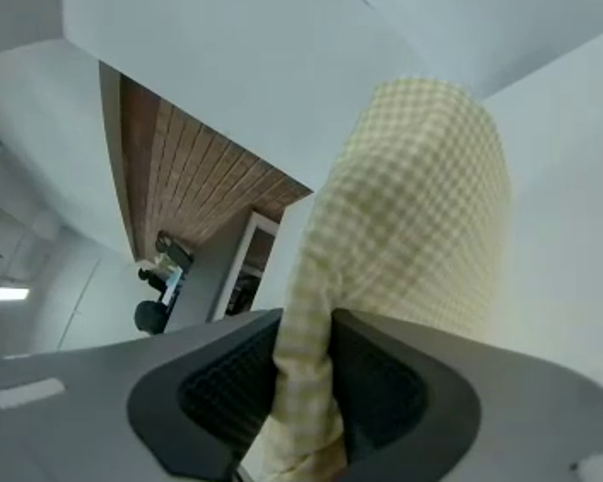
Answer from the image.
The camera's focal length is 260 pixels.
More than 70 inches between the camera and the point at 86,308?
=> Yes.
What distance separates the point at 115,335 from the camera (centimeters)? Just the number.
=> 385.4
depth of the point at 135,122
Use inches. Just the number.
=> 34.6
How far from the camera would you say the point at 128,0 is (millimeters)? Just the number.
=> 258
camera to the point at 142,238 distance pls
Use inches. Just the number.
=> 114.0
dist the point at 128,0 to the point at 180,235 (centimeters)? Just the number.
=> 210.1
